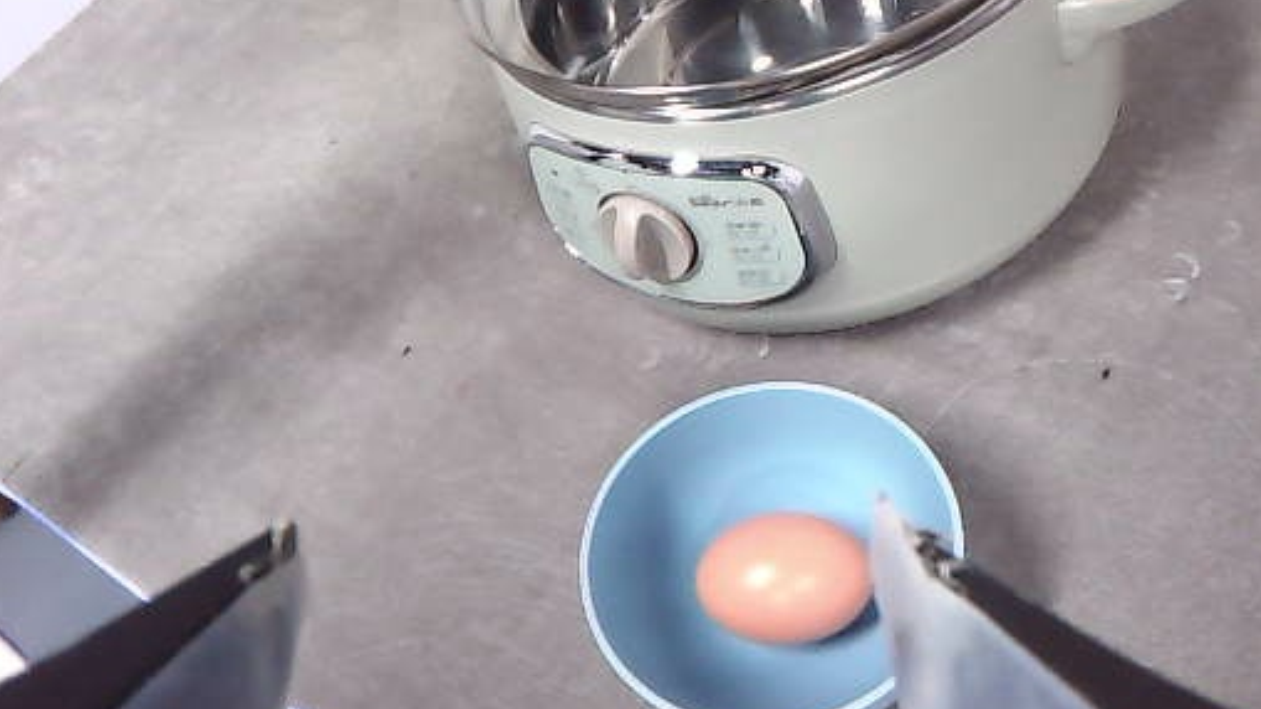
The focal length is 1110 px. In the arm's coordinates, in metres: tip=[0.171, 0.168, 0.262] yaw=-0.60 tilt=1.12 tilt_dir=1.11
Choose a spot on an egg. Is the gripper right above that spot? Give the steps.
Egg: at (786, 576)
Where the gripper would land: below the picture
Offset right in the picture ≈ 0.005 m
Offset up in the picture ≈ 0.109 m
Picture right, in the arm's axes = (cos(yaw), sin(yaw)) = (cos(-0.60), sin(-0.60)) = (0.825, -0.565)
Picture up, in the arm's axes = (-sin(yaw), cos(yaw)) = (0.565, 0.825)
Move = offset right · picture right + offset up · picture up = 0.005 · (0.825, -0.565) + 0.109 · (0.565, 0.825) = (0.066, 0.087) m
New position = tip + move = (0.171, 0.168) + (0.066, 0.087) = (0.237, 0.255) m
Length of the move = √(0.066² + 0.087²) = 0.109 m
Lined up (within 0.02 m)? 0.109 ≥ 0.02, so no
